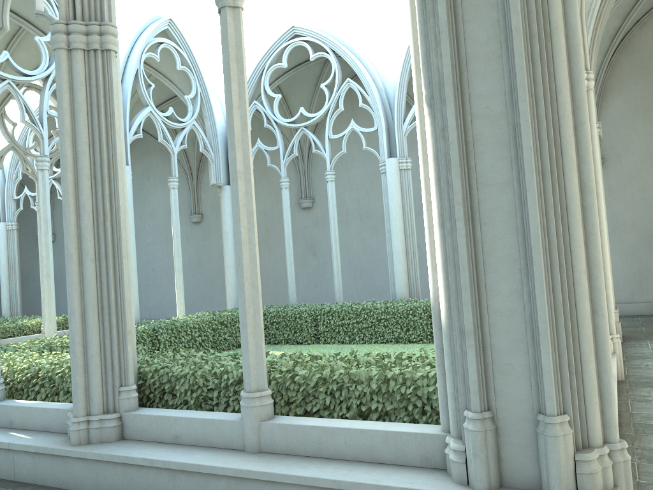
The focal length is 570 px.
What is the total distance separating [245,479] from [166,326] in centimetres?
730

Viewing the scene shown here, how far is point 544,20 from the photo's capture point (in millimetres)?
3305

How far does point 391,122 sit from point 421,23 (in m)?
9.47

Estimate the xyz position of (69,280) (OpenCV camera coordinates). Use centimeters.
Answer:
(-223, 31, 492)

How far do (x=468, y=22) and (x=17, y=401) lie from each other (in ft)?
18.1

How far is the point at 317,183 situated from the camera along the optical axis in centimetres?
1844

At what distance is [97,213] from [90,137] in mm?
680

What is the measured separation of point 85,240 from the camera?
4968mm

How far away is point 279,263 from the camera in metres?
19.1

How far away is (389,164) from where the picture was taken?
41.2ft

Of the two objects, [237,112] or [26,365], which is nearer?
[237,112]

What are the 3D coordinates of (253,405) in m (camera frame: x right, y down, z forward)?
(-0.55, 1.21, 4.28)

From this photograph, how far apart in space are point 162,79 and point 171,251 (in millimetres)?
8330

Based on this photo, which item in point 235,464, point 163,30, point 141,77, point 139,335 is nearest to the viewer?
point 235,464

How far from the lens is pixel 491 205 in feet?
11.0

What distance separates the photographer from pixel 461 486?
335 cm

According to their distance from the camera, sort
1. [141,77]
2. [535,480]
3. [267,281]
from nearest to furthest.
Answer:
[535,480]
[141,77]
[267,281]

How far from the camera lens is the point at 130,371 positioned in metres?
5.00

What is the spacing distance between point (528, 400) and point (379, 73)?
11442 millimetres

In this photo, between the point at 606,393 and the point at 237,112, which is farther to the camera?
the point at 237,112

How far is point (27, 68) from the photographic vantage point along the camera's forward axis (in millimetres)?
13745

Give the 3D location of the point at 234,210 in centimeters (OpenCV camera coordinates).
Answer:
(-72, -27, 441)
